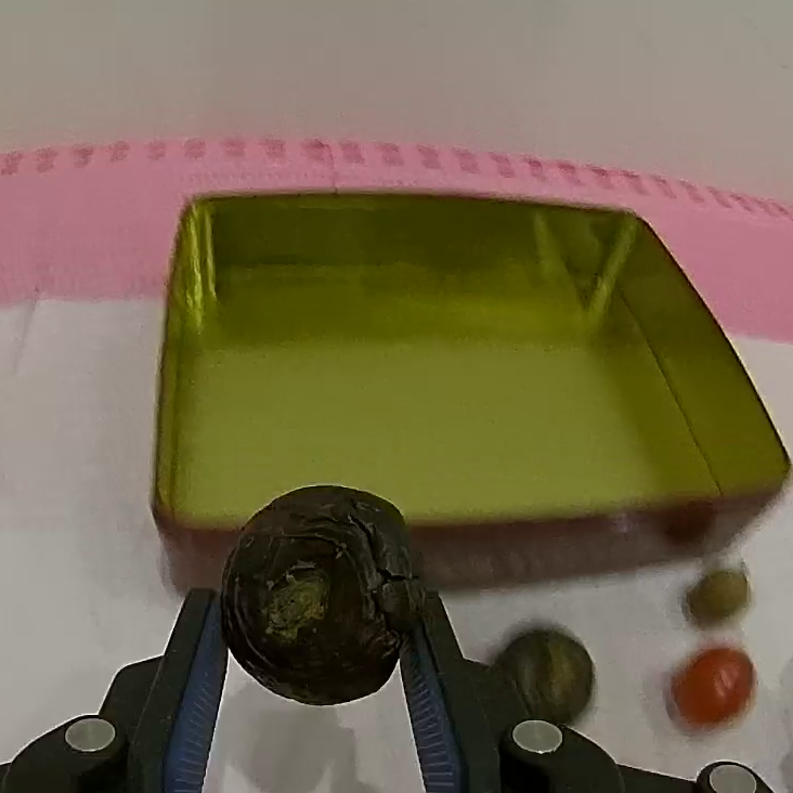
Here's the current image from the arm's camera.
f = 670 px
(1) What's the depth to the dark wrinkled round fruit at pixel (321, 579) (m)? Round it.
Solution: 0.11 meters
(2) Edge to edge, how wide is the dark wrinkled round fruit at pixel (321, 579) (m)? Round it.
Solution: 0.03 meters
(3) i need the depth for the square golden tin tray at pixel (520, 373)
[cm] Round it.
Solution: 30 centimeters
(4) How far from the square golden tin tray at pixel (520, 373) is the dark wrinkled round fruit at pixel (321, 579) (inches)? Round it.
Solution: 9 inches
